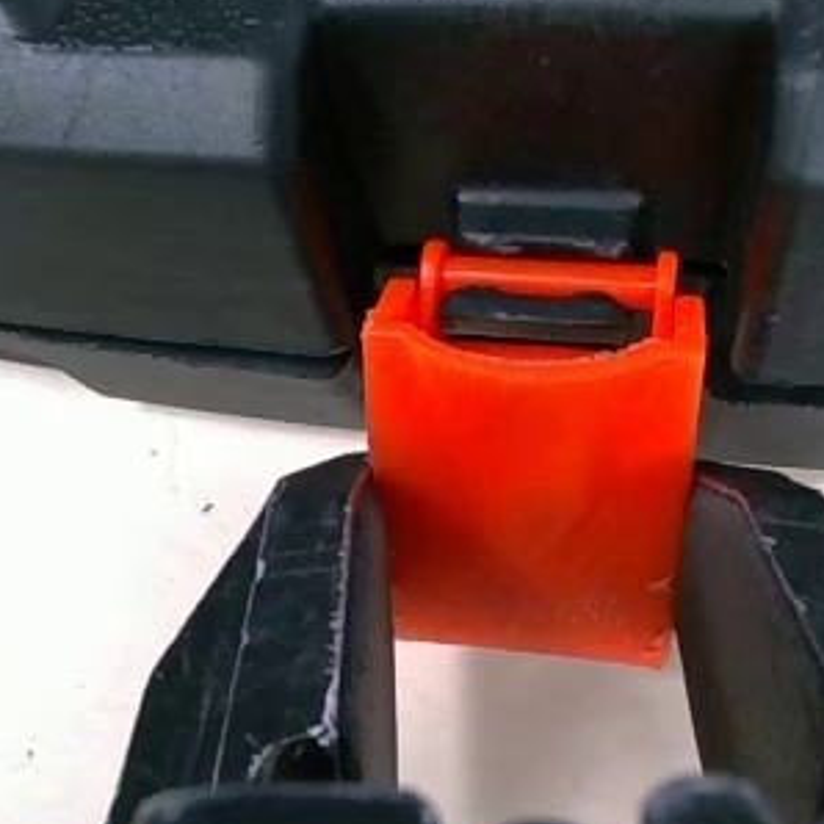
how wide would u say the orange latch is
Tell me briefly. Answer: In reality, the orange latch is 1.1 inches wide.
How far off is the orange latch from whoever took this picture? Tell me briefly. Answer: The depth at the orange latch is 3.8 inches.
